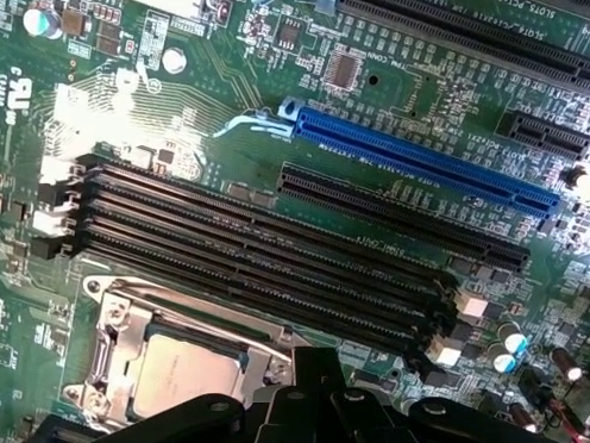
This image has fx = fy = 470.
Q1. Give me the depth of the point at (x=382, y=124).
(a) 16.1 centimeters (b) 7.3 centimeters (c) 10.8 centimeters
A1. a

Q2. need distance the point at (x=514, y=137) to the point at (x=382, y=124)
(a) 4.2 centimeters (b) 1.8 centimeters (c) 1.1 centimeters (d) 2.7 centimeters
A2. a

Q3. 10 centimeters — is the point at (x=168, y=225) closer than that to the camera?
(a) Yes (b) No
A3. b

